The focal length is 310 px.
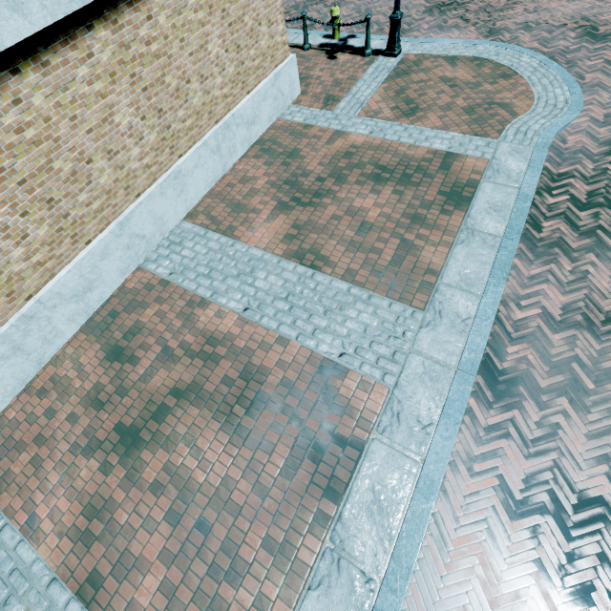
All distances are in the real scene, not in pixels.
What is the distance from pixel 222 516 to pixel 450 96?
928 centimetres

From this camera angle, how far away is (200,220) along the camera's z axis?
6.19 metres

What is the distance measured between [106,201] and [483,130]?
24.3 feet

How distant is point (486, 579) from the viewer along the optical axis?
313 centimetres

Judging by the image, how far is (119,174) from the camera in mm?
4973

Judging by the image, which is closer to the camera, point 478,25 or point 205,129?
point 205,129

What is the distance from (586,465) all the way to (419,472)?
1891 millimetres

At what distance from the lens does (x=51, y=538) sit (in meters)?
3.72

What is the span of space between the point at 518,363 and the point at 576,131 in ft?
17.9

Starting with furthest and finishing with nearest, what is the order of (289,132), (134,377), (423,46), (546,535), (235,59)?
(423,46) → (289,132) → (235,59) → (134,377) → (546,535)

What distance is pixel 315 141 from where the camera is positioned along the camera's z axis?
6.98 metres

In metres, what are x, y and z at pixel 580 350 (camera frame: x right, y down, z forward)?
(3.70, 0.61, 4.11)

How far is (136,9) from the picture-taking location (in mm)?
4328

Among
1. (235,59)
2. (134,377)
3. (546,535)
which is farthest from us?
(235,59)

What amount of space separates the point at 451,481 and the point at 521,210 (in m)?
4.49

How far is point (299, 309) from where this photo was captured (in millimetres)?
4828

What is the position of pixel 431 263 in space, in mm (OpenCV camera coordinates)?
(2054, -690, 4961)

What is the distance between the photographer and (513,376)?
13.3 ft

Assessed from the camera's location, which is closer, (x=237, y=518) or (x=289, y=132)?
(x=237, y=518)

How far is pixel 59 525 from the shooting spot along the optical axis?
3791 millimetres

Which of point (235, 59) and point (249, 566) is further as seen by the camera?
point (235, 59)

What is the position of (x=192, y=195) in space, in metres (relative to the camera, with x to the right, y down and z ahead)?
(-2.32, -2.27, 6.28)

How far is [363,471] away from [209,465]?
6.33 ft
